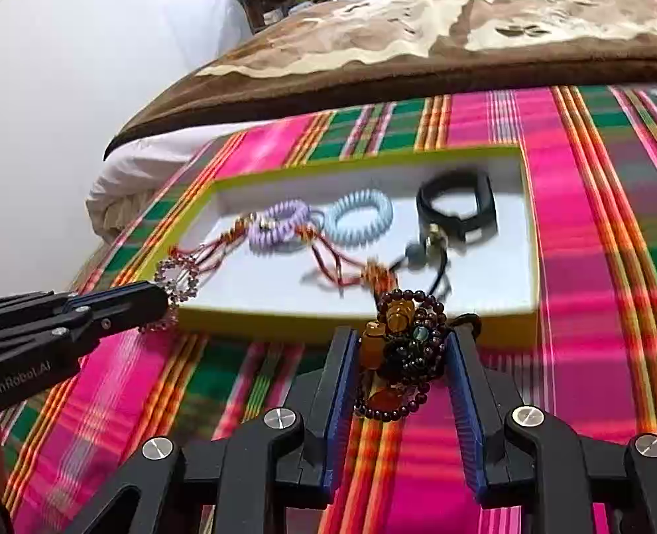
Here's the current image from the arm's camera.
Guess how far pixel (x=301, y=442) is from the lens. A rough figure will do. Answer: 3 in
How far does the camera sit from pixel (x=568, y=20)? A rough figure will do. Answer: 29 in
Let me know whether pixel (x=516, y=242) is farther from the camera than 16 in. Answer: no
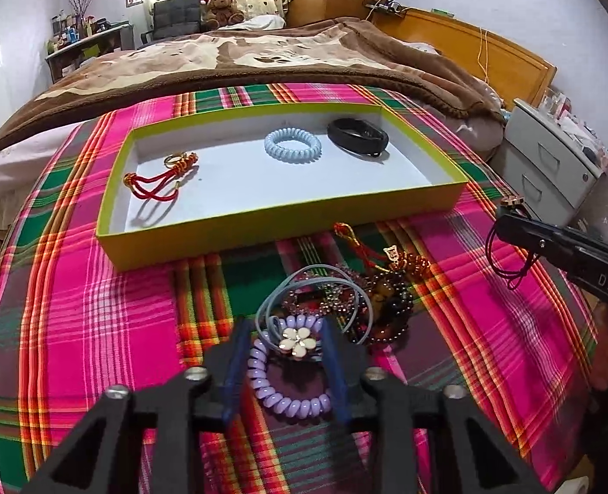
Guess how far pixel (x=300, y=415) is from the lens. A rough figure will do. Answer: 4 in
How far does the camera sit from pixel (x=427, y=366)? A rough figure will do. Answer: 5 in
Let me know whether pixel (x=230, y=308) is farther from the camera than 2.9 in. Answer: yes
